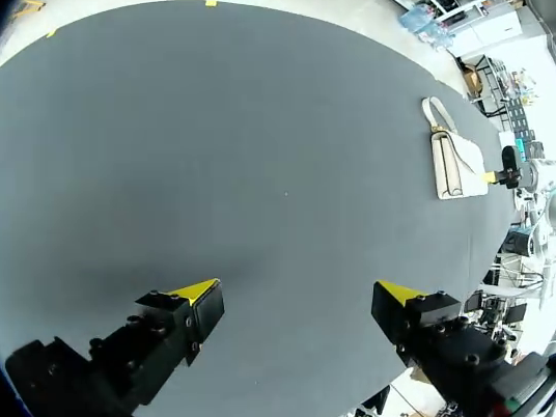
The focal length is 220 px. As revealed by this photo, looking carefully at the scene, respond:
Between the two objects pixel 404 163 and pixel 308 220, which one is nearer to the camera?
pixel 308 220

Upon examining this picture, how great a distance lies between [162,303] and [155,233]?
0.423ft

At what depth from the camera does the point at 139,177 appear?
17.6 centimetres

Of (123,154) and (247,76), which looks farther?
(247,76)

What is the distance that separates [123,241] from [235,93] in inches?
7.41

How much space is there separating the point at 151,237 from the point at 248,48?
24.1 centimetres

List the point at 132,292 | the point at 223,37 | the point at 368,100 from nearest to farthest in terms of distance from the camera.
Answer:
1. the point at 132,292
2. the point at 223,37
3. the point at 368,100

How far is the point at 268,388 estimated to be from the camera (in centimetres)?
21.0

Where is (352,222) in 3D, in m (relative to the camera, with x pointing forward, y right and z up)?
(0.262, 0.092, -0.017)

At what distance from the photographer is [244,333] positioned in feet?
0.676

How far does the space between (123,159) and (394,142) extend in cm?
36.5

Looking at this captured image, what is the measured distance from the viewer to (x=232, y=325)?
0.203m

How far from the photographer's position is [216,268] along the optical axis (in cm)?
20.1

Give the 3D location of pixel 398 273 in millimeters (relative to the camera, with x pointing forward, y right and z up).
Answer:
(296, 187, -103)

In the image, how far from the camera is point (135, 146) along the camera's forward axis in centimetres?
17.4

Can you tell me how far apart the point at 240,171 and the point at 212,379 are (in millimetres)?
235

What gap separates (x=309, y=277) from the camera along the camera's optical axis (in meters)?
0.237

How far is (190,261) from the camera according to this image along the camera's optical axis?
192 mm

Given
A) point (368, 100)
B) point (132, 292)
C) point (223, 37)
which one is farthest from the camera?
point (368, 100)

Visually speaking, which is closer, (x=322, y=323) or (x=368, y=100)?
(x=322, y=323)

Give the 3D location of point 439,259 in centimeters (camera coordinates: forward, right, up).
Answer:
(35.1, 32.6, -10.6)

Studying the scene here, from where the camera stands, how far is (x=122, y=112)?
6.58 inches

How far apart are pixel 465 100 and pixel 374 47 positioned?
56.3 centimetres
